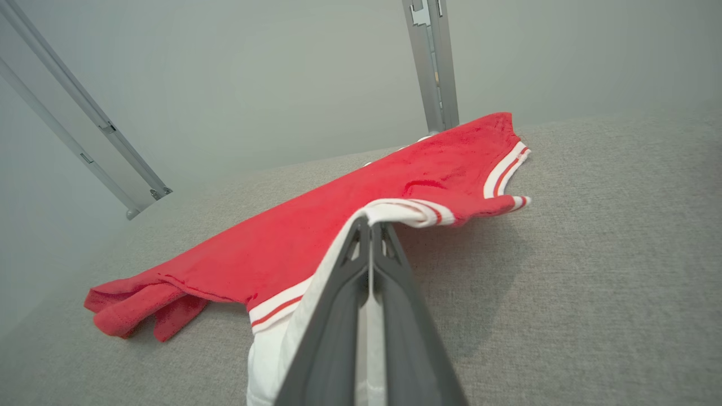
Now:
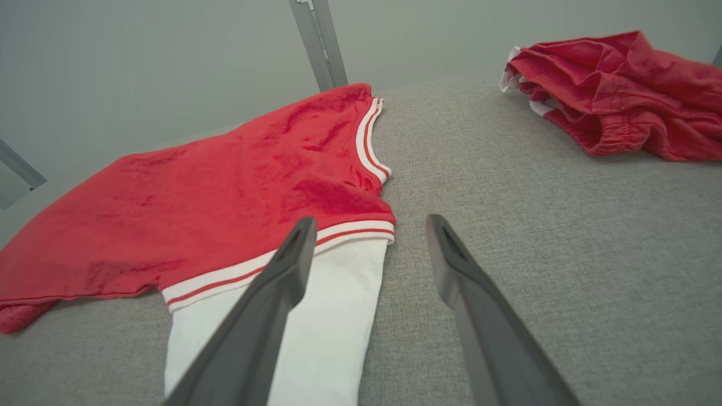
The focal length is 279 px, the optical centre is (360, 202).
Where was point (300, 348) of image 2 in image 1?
out of view
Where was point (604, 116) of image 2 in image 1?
out of view
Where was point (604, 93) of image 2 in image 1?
out of view
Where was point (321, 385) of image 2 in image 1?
out of view
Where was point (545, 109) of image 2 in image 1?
out of view
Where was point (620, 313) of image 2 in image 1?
out of view
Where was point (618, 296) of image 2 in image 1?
out of view
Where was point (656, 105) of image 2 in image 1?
out of view
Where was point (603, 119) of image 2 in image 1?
out of view
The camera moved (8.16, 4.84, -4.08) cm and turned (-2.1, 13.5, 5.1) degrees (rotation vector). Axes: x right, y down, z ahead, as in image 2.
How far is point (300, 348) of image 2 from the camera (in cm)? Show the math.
Match in image 1: out of view, so can't triangulate
Depth by eye ≈ 15.2 cm
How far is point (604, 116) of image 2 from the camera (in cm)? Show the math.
Match in image 1: out of view, so can't triangulate
Depth by eye ≈ 18.0 cm
